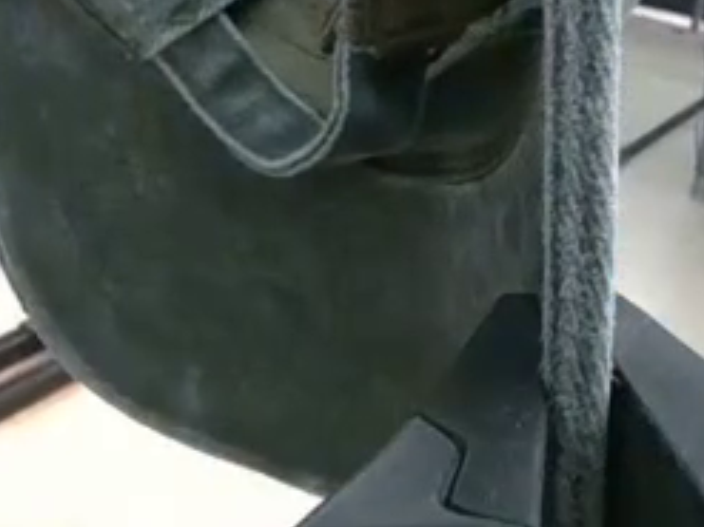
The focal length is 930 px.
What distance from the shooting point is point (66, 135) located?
0.560ft

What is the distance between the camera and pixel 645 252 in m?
2.769

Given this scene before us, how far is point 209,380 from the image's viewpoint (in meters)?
0.174

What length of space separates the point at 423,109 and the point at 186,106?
0.045 m

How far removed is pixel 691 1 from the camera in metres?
4.869

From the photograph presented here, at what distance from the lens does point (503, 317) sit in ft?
0.316

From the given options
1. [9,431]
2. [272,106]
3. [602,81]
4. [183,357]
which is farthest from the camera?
[9,431]

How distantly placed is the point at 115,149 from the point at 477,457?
118 mm

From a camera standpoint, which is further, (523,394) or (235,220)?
(235,220)

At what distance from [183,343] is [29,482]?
22.57 inches

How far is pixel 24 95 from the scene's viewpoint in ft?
0.557

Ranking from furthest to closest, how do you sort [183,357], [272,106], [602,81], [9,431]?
[9,431] → [183,357] → [272,106] → [602,81]

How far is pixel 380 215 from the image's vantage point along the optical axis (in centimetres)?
15.0

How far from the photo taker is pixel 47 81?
0.552 feet

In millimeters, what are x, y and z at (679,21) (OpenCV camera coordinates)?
(1865, -1379, 4981)

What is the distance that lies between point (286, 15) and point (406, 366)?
0.199ft

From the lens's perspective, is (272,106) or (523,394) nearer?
(523,394)

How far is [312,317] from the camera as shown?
6.42 inches

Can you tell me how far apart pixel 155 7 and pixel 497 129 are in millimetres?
61

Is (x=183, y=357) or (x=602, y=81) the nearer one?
(x=602, y=81)

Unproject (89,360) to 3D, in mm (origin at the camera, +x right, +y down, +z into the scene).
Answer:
(-47, 17, 180)

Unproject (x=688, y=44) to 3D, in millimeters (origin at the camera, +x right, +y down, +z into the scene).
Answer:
(1823, -1189, 4749)

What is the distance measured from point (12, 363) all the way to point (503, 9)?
29.37 inches
